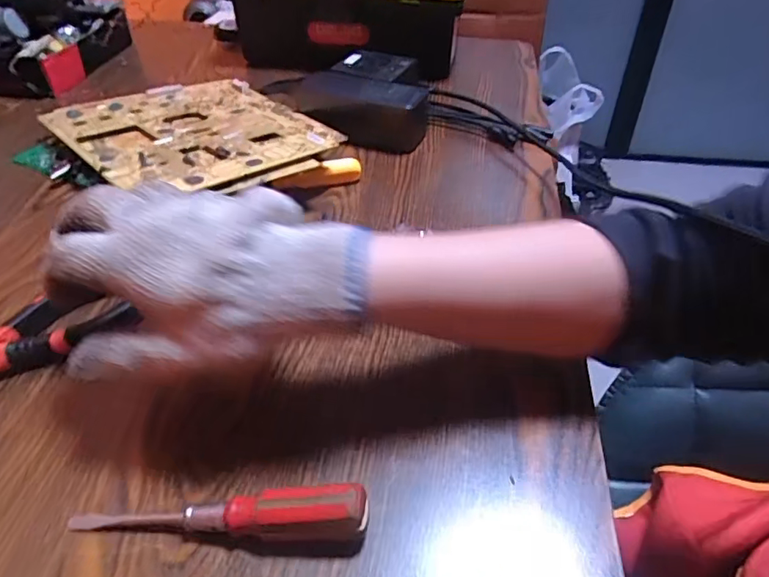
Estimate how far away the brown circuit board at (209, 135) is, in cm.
50.0
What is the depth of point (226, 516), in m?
0.238
